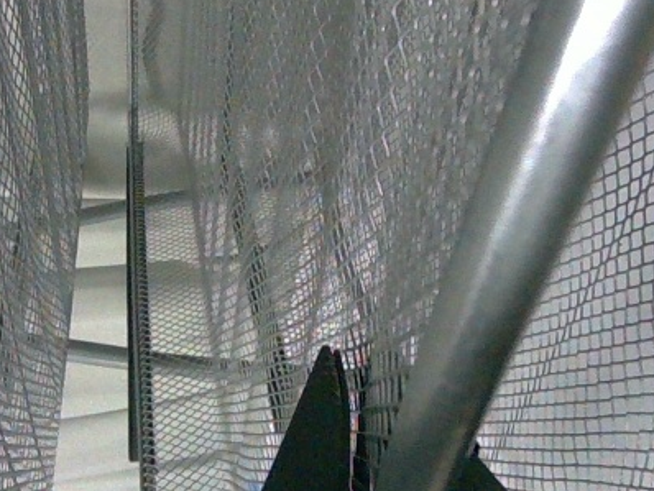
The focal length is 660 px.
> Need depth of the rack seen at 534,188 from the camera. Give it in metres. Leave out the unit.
0.059
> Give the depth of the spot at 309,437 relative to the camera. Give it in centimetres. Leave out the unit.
7.6
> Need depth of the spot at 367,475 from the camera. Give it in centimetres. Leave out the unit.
8.0
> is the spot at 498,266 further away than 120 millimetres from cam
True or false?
False
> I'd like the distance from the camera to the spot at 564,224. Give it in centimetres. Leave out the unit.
6.0
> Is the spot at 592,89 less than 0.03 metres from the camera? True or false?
False
